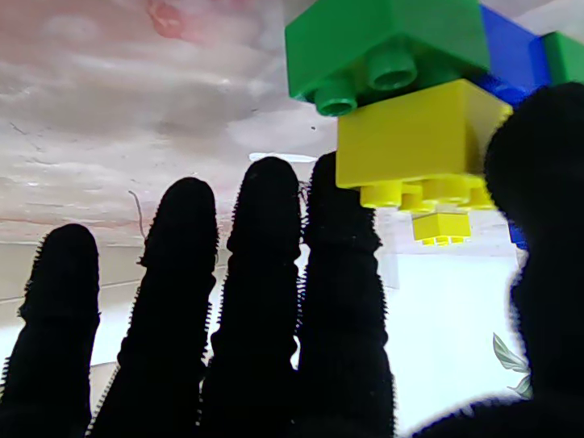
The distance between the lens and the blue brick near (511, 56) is 111 millimeters.
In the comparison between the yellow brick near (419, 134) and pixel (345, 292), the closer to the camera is the yellow brick near (419, 134).
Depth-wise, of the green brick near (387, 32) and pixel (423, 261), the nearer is the green brick near (387, 32).
